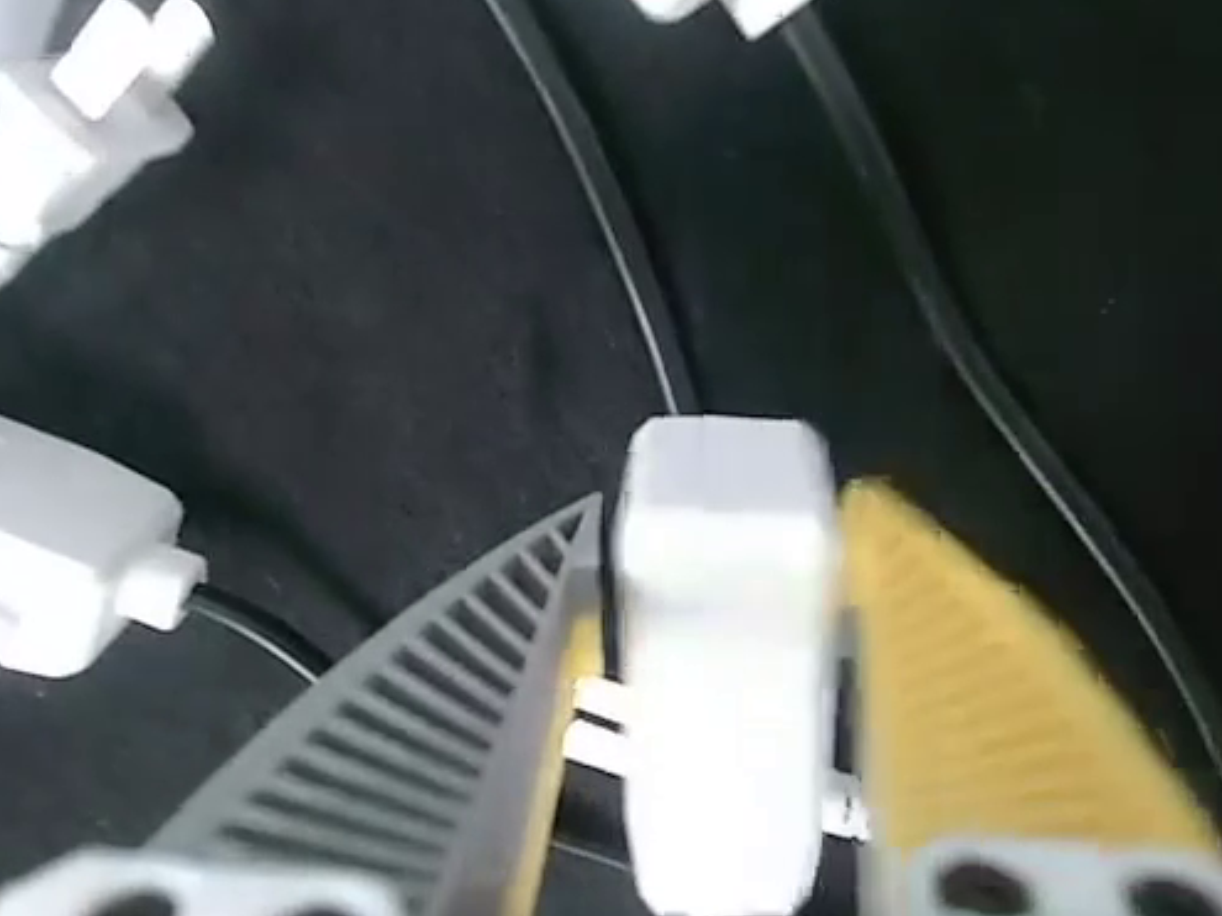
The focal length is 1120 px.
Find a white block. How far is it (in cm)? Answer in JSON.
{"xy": [717, 732], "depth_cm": 12.2}
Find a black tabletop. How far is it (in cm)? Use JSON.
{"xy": [1198, 151], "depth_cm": 14.8}
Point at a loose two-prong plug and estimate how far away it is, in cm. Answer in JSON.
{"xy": [67, 122], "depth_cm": 13.5}
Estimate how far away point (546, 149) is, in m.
0.151
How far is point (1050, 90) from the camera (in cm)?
14.7
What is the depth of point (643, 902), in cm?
18.6
